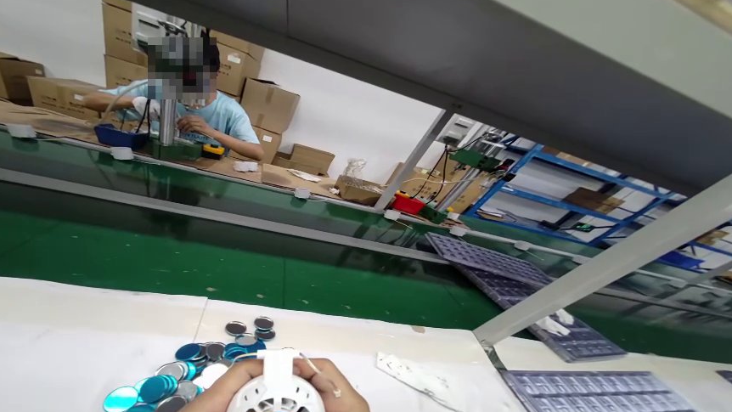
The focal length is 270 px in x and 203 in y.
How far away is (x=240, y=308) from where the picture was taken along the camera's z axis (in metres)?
0.328

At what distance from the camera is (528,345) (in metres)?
0.543

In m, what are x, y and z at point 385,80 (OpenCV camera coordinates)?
(0.036, -0.412, 0.802)

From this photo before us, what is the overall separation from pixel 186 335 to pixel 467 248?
86.9 cm

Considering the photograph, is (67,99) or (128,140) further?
(67,99)

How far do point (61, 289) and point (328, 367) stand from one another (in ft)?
1.195

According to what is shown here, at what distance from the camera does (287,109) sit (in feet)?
7.464

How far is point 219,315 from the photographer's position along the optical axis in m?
0.301

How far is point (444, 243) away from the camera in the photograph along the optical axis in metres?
0.885

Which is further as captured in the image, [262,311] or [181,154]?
[181,154]

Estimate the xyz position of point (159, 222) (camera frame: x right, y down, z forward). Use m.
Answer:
(-0.826, 0.075, 0.935)

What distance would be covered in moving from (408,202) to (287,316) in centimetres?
88.7

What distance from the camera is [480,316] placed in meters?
0.596

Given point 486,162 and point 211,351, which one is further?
point 486,162

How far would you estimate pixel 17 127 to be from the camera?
59.1 centimetres

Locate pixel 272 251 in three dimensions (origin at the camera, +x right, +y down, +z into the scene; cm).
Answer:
(-35.4, 22.5, 95.3)

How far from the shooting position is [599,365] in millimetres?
556

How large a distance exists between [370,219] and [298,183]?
0.338 meters

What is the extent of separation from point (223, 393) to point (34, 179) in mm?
698

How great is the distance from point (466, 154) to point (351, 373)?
42.92 inches

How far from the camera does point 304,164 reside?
2.711m

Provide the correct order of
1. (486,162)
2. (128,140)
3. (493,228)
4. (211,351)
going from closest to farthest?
(211,351) → (128,140) → (486,162) → (493,228)

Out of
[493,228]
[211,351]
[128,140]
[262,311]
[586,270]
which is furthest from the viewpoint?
[493,228]
